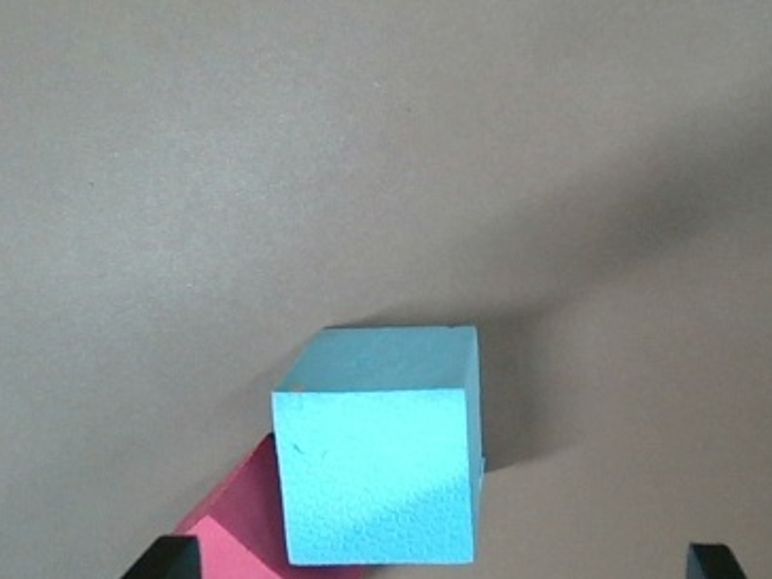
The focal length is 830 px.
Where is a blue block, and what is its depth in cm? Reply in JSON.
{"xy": [374, 404], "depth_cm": 24.6}
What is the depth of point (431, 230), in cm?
29.5
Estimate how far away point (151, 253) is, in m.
0.30
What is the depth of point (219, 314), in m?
0.31
